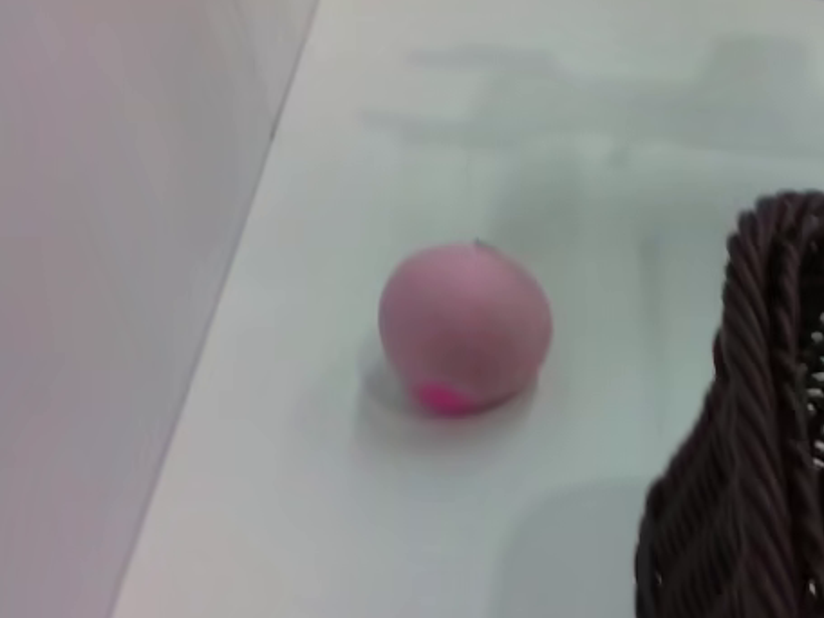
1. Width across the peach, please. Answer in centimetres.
7.4 centimeters.
